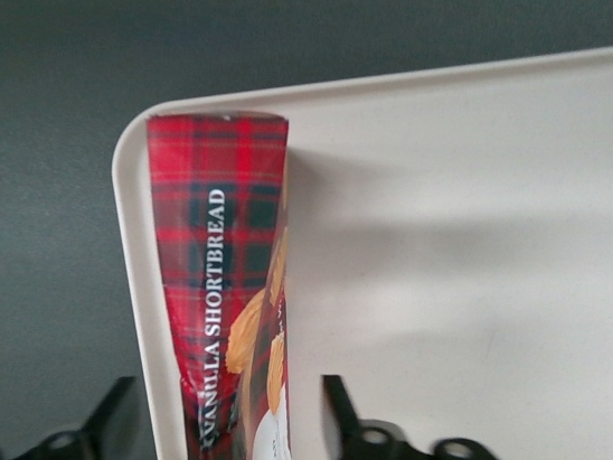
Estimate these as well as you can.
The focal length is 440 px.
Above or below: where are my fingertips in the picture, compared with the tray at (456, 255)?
Below
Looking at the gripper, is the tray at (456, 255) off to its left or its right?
Right
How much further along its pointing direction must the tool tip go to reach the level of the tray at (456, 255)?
2.8 inches
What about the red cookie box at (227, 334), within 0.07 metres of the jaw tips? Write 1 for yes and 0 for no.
1
